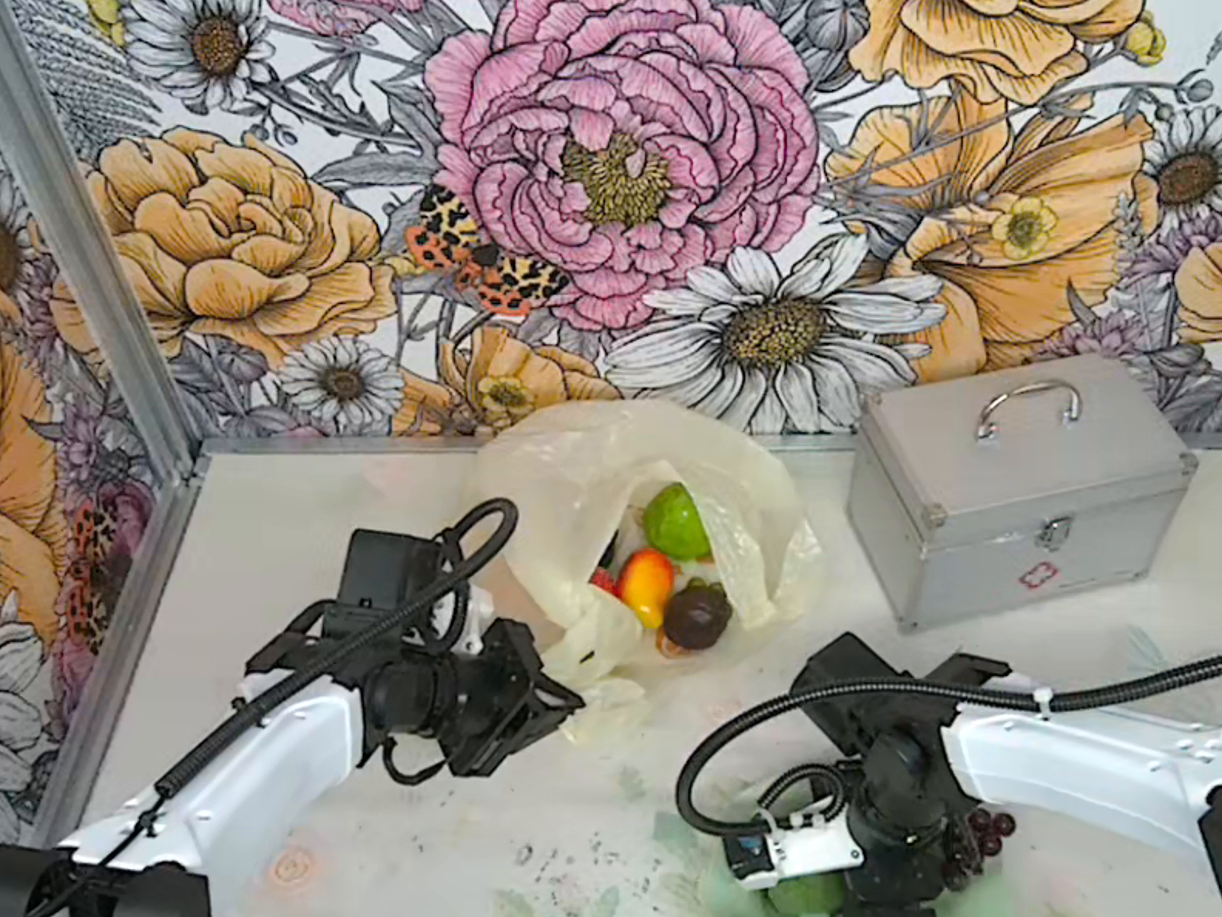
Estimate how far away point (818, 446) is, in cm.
129.0
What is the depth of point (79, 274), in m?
1.08
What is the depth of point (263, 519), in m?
1.19
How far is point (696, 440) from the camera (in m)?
1.05
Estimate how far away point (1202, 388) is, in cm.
125.4
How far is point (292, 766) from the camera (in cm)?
58.0
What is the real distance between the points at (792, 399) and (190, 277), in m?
0.61
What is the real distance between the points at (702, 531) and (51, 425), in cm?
59.5
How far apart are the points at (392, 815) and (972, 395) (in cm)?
61.1
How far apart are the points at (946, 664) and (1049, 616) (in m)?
0.43
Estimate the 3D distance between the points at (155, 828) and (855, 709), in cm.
42.3
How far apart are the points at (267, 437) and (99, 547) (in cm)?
22.7
